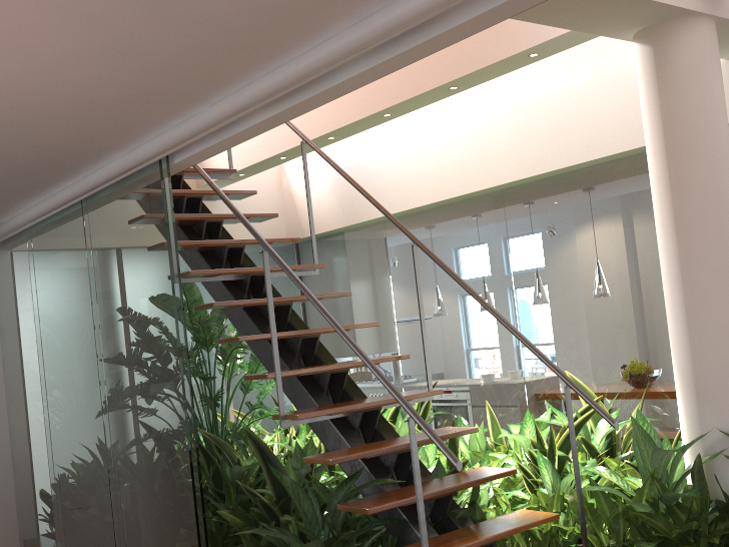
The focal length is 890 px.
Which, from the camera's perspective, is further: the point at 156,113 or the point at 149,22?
the point at 156,113

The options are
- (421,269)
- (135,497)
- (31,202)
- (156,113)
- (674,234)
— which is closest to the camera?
(156,113)

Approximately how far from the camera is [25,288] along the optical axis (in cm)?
539

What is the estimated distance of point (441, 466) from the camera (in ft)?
12.4

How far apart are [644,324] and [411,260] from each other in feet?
6.44

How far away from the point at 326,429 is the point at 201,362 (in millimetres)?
2384

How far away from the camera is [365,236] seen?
671cm

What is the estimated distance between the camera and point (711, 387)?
135 inches

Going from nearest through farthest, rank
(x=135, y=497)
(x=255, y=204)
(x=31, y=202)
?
(x=135, y=497), (x=31, y=202), (x=255, y=204)

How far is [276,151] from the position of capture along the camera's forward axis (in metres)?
5.93

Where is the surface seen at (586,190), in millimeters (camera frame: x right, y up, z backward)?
(1267, 471, -5049)

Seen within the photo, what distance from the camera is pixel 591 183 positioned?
5020 millimetres

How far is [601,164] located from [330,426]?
229 centimetres

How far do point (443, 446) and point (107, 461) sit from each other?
2261 millimetres

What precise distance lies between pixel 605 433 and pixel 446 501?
1185 mm

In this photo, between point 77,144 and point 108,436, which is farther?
point 108,436

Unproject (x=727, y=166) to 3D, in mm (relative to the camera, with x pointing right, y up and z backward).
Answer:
(1441, 423, -3496)

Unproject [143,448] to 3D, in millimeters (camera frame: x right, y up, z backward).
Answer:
(-1000, -793, -4037)

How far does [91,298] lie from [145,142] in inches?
45.3

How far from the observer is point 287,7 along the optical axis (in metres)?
2.35

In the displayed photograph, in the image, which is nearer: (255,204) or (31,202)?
(31,202)

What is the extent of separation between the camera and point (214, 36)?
2.51 meters

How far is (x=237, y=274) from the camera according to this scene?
4.30 m
